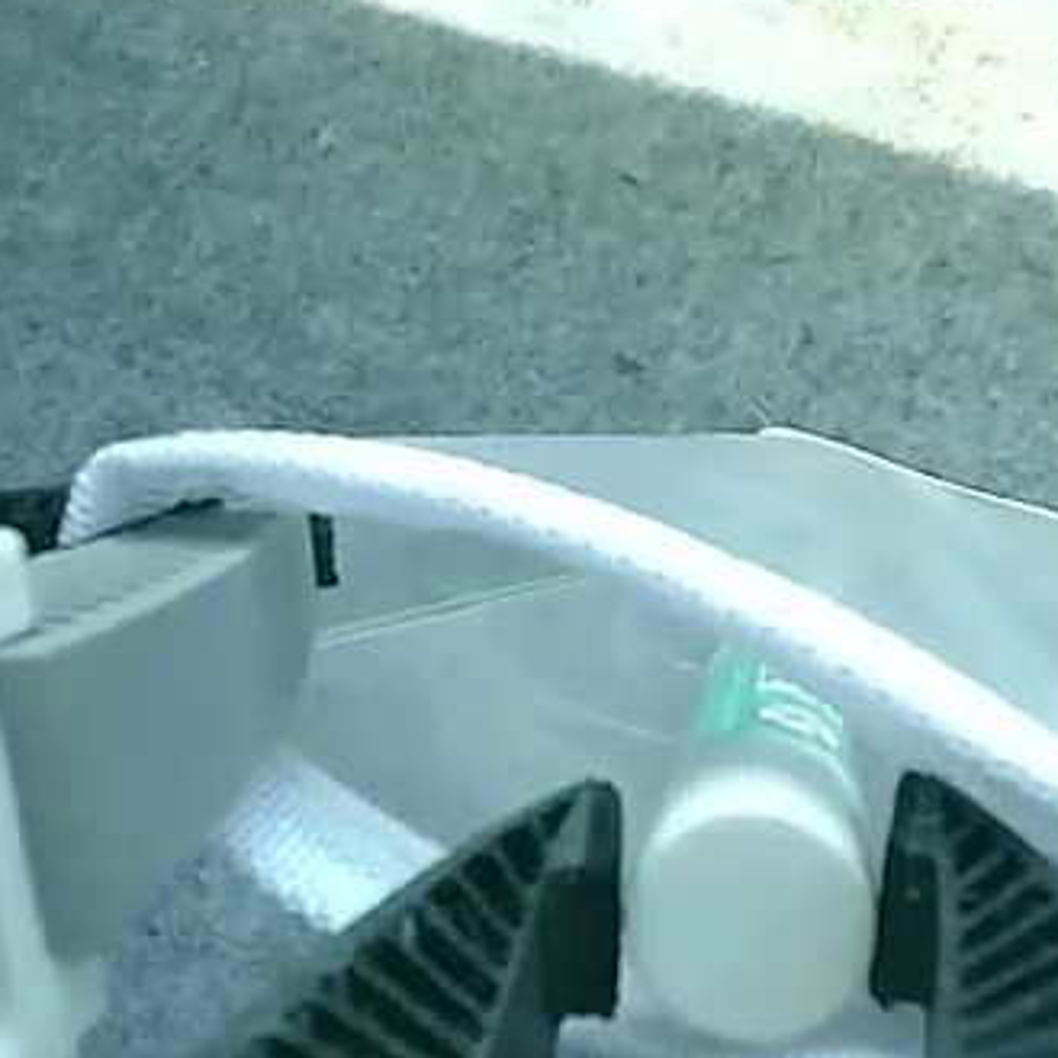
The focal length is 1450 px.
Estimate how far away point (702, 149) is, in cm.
38.4
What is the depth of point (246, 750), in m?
0.130
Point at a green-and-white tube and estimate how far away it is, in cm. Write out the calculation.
Position in the image: (750, 911)
Opposite edges: (654, 822), (873, 885)
Size in pixels = sqrt((873 - 654)**2 + (885 - 822)**2) = 228 px
True size ~ 1.9 cm
Distance from the camera = focal length * true size / size in pixels = 1450 * 1.9 / 228 = 12.1 cm
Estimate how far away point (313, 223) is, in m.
0.415
